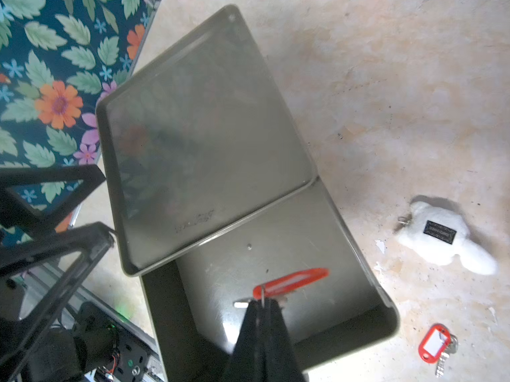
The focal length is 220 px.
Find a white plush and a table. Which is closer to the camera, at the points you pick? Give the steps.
White plush: at (441, 236), depth ≈ 28.1 cm
Table: at (411, 76), depth ≈ 36.6 cm
Depths: 28.1 < 36.6
Closer: white plush
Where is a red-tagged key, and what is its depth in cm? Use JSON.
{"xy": [290, 278], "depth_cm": 22.5}
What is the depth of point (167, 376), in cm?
19.4
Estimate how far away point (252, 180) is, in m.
0.191
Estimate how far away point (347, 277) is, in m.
0.210
